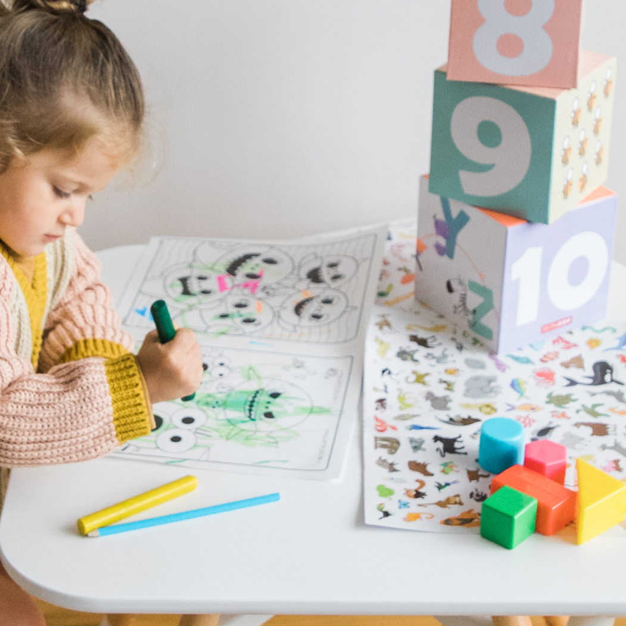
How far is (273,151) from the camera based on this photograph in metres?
1.67

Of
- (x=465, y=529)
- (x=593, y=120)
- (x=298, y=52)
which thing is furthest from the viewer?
(x=298, y=52)

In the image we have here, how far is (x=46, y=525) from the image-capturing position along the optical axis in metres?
1.08

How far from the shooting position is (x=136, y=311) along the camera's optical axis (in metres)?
1.40

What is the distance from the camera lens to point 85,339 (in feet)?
4.24

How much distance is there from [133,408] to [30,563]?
6.5 inches

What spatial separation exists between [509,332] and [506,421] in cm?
19

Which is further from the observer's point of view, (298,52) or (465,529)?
(298,52)

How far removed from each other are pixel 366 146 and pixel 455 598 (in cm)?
79

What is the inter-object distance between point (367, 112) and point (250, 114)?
147 mm

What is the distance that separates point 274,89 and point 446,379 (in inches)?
20.3

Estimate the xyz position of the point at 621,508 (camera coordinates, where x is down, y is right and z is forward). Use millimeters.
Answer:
(161, 253, 1091)

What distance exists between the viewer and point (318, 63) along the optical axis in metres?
1.62

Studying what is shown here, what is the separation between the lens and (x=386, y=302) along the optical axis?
1.42 metres

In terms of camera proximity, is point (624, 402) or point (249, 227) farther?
point (249, 227)

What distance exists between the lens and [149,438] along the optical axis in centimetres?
119

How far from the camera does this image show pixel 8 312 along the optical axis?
3.78 feet

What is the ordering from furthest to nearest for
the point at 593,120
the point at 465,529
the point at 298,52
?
the point at 298,52 → the point at 593,120 → the point at 465,529

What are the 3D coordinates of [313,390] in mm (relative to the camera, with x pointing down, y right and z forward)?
(75, 0, 1265)

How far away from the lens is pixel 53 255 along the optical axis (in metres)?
1.30

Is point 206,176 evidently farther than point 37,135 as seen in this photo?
Yes

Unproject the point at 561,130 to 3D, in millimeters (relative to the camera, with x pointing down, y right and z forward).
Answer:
(-171, 234, 1253)

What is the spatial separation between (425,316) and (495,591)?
0.44m
